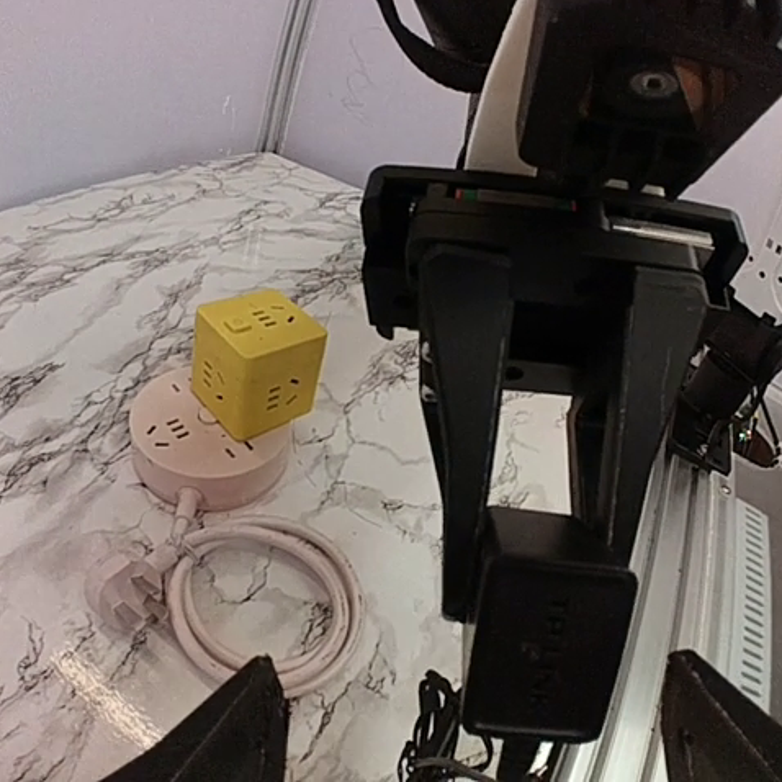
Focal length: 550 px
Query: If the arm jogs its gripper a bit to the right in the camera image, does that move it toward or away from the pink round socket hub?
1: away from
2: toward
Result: 1
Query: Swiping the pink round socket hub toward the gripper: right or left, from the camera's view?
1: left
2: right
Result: 2
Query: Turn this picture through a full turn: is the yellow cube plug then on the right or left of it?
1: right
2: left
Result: 2
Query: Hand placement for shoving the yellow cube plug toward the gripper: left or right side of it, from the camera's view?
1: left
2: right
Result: 1
